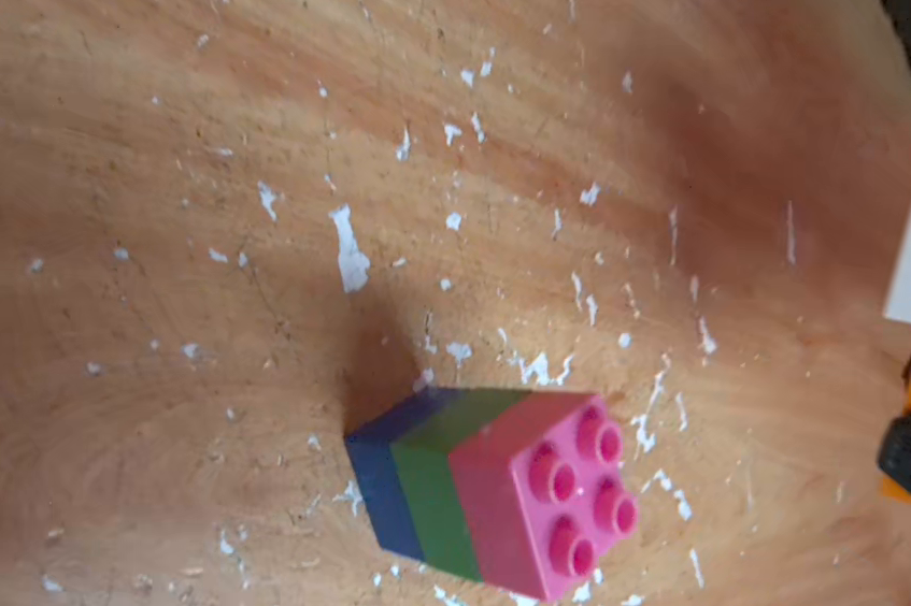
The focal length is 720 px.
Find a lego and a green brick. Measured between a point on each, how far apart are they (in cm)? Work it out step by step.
Lego: at (546, 501), depth ≈ 14.0 cm
Green brick: at (425, 447), depth ≈ 15.9 cm
Gap in the image plane ≈ 2.4 cm
Depth gap = 15.9 − 14.0 = 1.9 cm
Distance = √(gap in the image plane² + depth gap²) = √(2.4² + 1.9²) = 3.1 cm
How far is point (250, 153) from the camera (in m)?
0.16
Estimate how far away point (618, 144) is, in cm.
25.2
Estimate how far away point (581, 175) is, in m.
0.24
